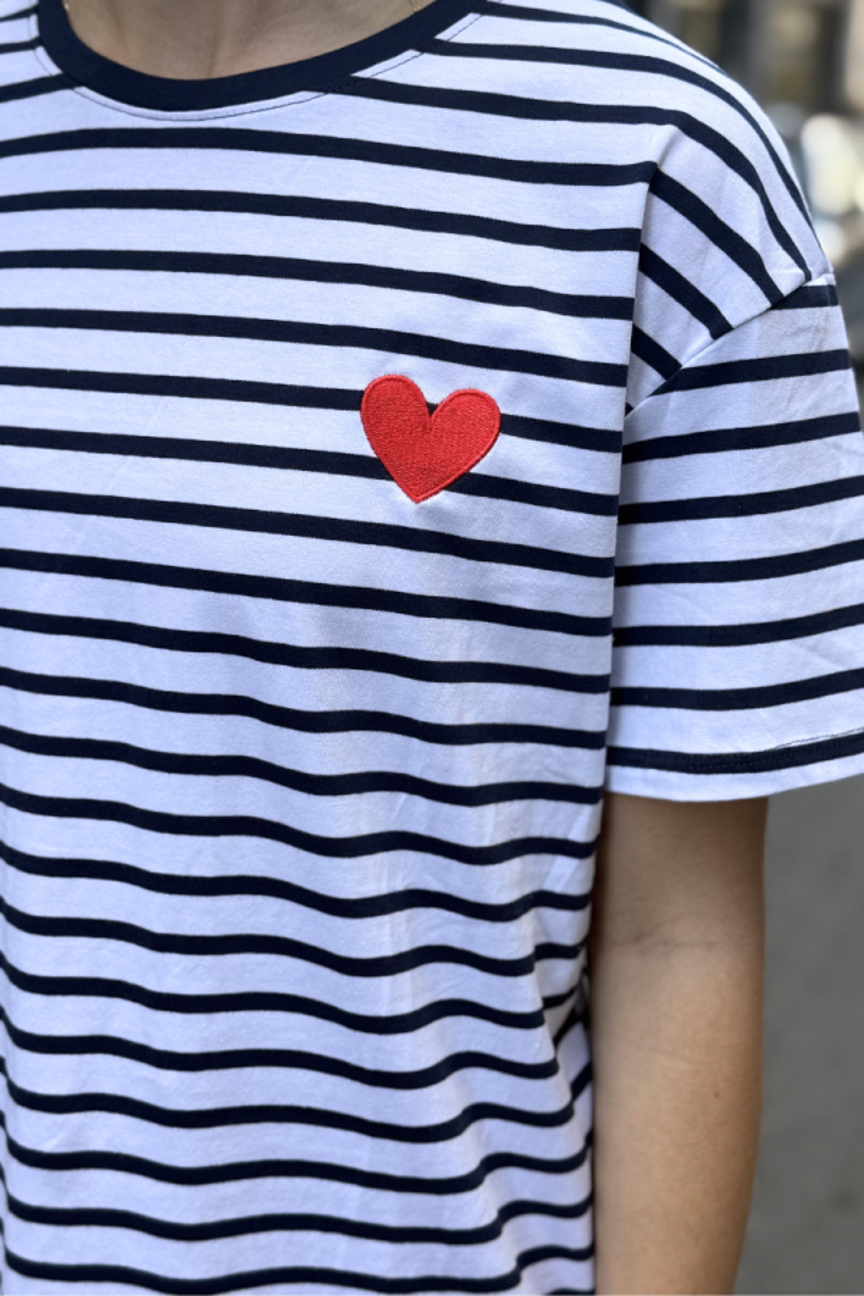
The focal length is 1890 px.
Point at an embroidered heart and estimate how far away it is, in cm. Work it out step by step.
Location: (426, 435)
Edge pixels: (363, 421), (491, 447)
Size in the image = √((491 − 363)² + (447 − 421)²) = 131 px
Actual size ≈ 6.0 cm
Distance from the camera = focal length × actual size ÷ size in the image = 1890 × 6.0 ÷ 131 = 86.6 cm
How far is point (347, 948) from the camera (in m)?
0.929
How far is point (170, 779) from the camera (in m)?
0.919
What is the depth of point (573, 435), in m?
0.875
